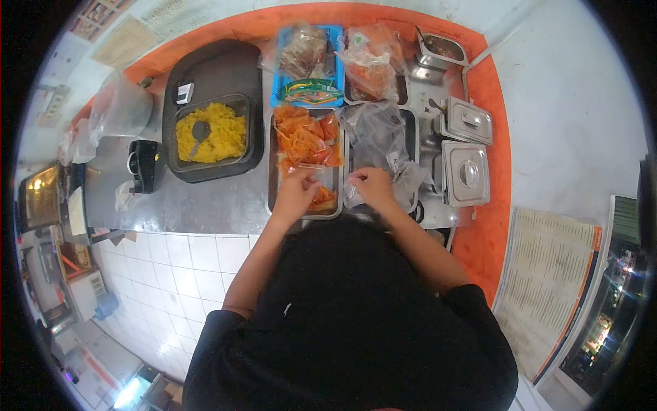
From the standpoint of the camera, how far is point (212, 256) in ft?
4.825

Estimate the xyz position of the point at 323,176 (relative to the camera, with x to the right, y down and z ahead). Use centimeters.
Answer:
(-3.1, -8.6, 58.6)

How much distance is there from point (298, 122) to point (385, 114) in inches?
9.01

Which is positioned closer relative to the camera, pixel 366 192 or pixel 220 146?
pixel 366 192

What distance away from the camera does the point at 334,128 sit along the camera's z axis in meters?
0.551

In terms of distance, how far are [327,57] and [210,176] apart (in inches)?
20.61

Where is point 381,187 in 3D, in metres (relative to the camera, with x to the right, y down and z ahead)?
(0.100, -0.042, 0.442)

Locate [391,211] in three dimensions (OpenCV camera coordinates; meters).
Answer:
(0.113, 0.010, 0.411)

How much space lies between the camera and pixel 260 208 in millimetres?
589

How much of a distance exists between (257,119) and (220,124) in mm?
112

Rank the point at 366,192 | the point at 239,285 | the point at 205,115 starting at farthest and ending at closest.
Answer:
the point at 205,115 → the point at 366,192 → the point at 239,285

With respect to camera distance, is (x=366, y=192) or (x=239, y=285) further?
(x=366, y=192)

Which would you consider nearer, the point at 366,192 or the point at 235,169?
the point at 366,192

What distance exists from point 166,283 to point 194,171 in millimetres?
1840

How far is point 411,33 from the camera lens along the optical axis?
0.520m

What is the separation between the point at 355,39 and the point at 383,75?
12.2 cm

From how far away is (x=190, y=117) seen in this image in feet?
1.629

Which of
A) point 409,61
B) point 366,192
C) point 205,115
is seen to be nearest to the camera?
point 366,192

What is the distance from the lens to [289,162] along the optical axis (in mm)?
561

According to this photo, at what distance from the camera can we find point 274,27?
1.523ft

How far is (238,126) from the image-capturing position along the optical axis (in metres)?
0.530

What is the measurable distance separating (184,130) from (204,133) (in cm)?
11.6

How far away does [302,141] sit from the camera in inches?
19.98
